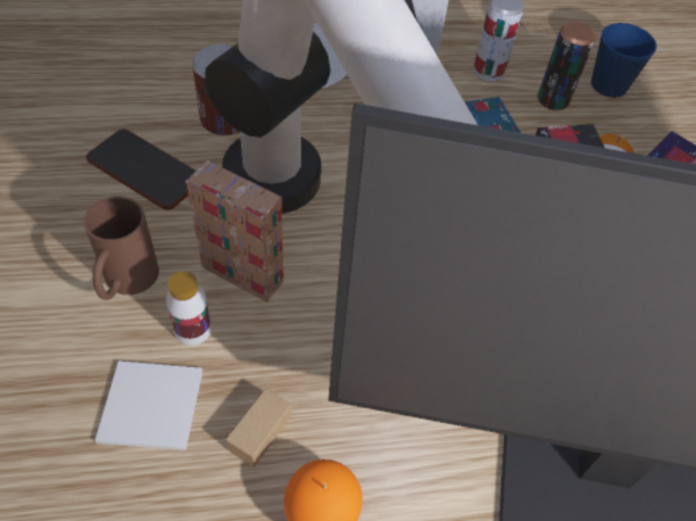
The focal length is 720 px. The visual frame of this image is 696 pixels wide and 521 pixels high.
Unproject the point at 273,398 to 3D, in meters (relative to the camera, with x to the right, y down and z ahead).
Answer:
(-0.080, 0.148, 0.781)

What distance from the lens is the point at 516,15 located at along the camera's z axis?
1.051m

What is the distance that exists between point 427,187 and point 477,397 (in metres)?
0.272

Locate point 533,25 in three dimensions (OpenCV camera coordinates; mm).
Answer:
(327, -414, 1252)

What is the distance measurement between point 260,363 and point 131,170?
344mm

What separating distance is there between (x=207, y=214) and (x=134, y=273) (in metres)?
0.123

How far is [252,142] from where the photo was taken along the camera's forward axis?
2.960 feet

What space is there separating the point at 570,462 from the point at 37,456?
56.4cm

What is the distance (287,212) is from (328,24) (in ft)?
1.200

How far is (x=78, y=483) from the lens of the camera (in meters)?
0.750

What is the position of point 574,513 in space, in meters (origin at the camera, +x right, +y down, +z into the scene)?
(0.237, 0.264, 0.746)

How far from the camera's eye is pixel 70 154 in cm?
101.0

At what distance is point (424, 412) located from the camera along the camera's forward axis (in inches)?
26.93

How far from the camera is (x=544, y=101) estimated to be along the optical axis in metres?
1.117

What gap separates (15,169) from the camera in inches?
38.94

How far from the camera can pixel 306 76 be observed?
2.741ft

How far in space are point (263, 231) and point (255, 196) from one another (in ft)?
0.124

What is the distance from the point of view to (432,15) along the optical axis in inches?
41.95
